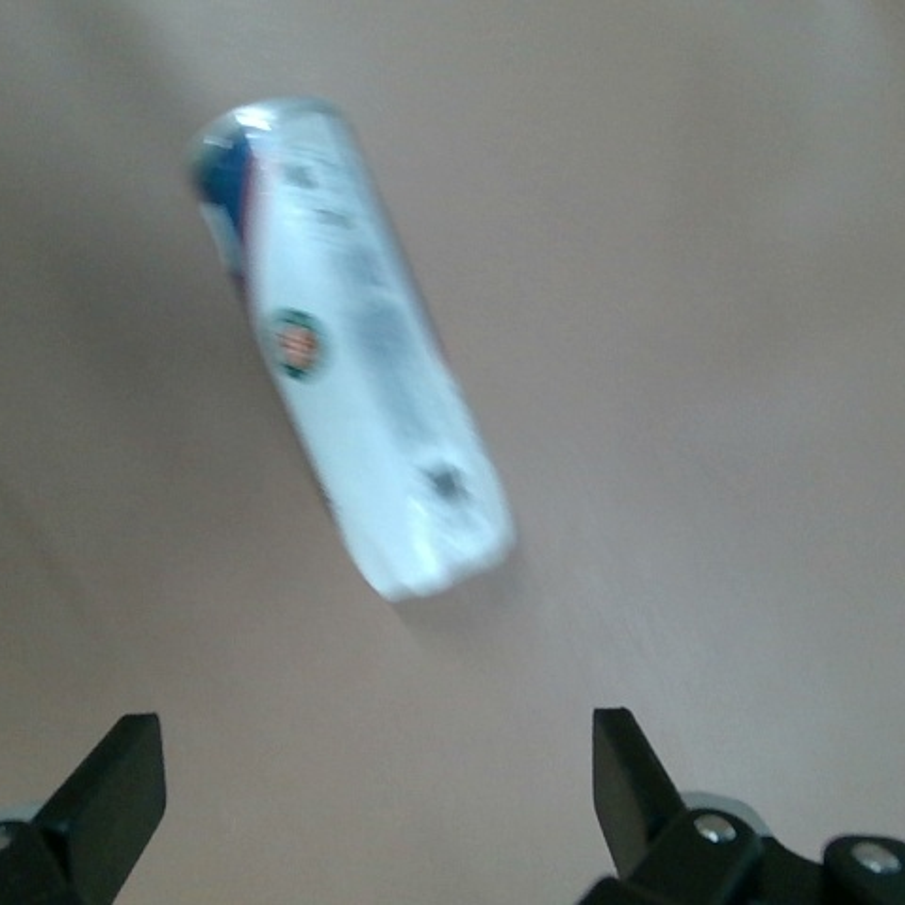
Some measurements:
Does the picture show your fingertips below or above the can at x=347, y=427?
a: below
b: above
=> a
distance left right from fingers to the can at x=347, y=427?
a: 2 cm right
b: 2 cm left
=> b
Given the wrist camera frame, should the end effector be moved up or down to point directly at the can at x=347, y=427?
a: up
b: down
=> a
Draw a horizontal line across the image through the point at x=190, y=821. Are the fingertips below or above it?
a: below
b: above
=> b
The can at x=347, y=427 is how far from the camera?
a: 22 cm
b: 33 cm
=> b
